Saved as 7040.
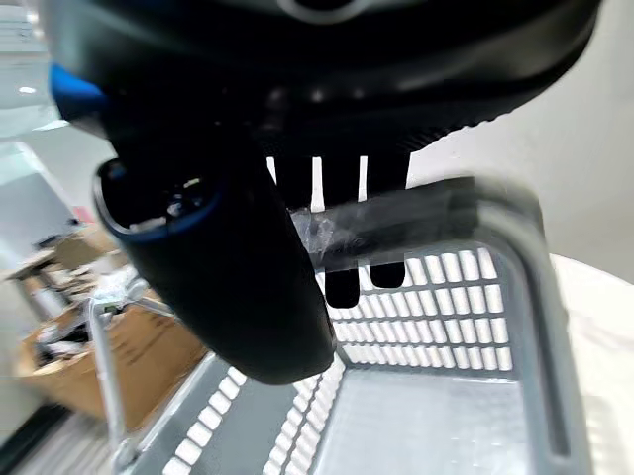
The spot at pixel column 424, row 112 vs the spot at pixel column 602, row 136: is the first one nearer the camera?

Yes

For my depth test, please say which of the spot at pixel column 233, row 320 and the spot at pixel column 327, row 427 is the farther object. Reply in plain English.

The spot at pixel column 327, row 427 is farther.

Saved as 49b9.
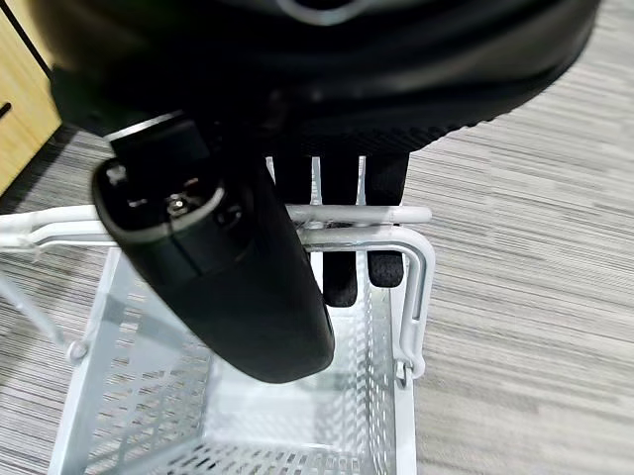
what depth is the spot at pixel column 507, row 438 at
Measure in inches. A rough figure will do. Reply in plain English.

21 in from the camera.

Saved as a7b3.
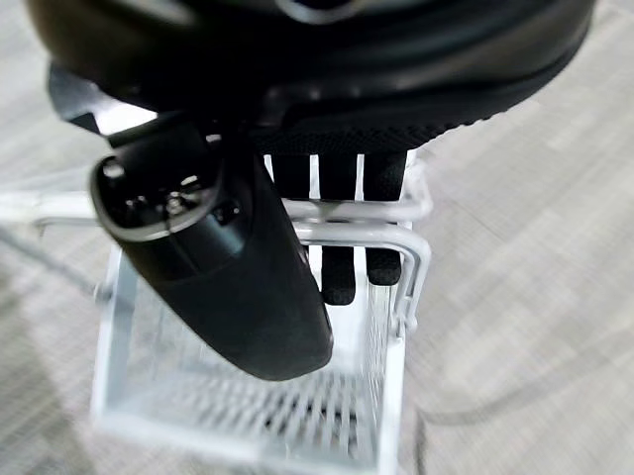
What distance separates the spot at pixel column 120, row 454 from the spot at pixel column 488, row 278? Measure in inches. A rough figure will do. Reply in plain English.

Just about 32 in.

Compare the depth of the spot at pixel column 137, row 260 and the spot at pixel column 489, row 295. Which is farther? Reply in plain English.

That would be the spot at pixel column 489, row 295.

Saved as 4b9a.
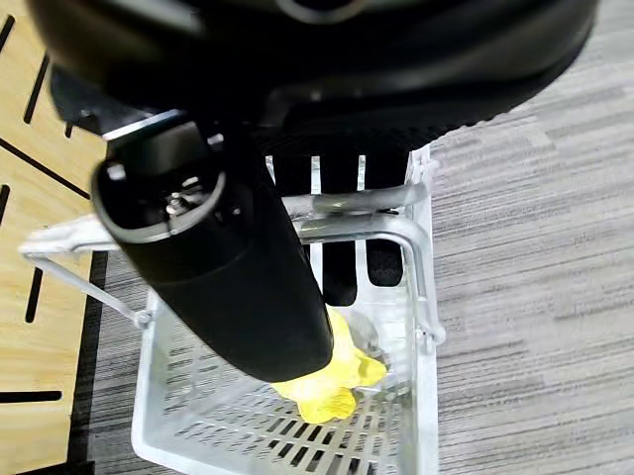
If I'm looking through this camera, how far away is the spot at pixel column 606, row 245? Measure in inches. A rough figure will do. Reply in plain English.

Roughly 23 in from the viewpoint.

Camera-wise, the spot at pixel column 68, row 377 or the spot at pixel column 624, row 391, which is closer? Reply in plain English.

The spot at pixel column 624, row 391 is closer to the camera.

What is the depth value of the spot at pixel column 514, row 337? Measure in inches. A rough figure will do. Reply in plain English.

21 in or so.

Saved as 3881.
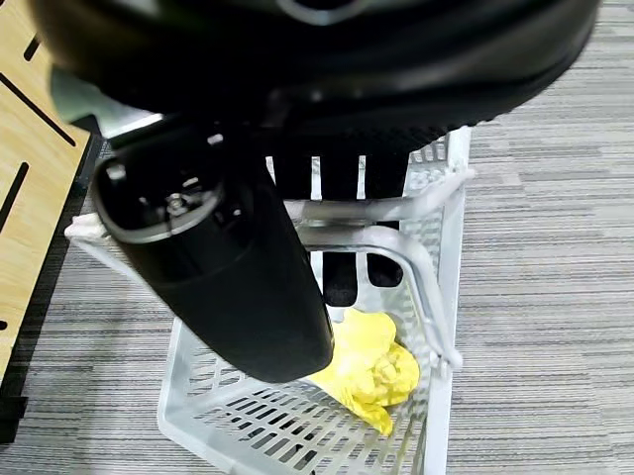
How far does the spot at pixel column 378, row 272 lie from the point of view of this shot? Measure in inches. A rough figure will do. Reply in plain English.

It's roughly 5 in from the lens.

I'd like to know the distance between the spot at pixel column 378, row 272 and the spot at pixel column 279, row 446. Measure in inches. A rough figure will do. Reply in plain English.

About 8 in, straight-line.

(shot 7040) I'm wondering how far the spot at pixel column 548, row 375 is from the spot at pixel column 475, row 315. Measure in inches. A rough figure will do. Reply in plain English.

Around 7 in, point to point.

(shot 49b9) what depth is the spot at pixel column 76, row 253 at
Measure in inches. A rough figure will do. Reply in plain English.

Close to 27 in.

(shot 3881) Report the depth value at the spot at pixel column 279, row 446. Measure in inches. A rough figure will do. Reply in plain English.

10 in.

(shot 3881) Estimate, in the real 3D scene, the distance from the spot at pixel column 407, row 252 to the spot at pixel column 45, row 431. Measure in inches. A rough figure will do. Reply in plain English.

~32 in

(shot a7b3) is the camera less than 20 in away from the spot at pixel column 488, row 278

No

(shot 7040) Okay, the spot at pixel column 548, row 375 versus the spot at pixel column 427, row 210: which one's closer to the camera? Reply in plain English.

I'd say the spot at pixel column 427, row 210.

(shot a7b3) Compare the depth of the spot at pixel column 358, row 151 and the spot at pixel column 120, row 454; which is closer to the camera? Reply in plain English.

The spot at pixel column 358, row 151 is closer to the camera.

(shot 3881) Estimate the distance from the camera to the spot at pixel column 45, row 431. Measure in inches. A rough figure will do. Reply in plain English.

Roughly 23 in.

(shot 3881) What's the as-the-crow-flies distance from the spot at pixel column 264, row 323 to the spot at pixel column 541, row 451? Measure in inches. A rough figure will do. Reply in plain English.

approx 26 in

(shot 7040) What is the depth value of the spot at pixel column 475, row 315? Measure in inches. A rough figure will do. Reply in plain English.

12 in from the camera.

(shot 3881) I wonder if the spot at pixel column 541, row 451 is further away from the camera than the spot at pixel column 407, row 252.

Yes

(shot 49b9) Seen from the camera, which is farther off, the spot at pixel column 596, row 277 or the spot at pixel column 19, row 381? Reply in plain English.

My answer is the spot at pixel column 596, row 277.

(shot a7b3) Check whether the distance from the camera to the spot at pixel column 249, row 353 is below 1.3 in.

No

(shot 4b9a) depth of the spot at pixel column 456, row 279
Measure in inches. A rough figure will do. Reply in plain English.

Its depth is about 24 in.

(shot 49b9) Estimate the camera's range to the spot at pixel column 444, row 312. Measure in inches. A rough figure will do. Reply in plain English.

Close to 26 in.

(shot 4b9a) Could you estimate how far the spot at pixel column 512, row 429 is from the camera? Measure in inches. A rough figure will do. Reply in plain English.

19 in.

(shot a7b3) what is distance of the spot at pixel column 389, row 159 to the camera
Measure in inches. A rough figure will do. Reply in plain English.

Roughly 4 in from the viewpoint.

